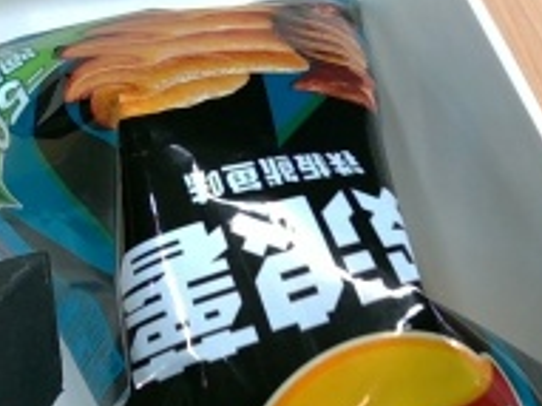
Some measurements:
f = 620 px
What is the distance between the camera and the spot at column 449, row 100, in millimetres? 200mm from the camera.
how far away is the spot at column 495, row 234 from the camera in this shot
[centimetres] Maybe 19cm.
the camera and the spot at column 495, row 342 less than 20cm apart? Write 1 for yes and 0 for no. 1
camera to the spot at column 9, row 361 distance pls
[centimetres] Roughly 8cm from the viewpoint.
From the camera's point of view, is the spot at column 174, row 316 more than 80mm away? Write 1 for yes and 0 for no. 1
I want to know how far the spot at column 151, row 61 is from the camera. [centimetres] 13cm from the camera.
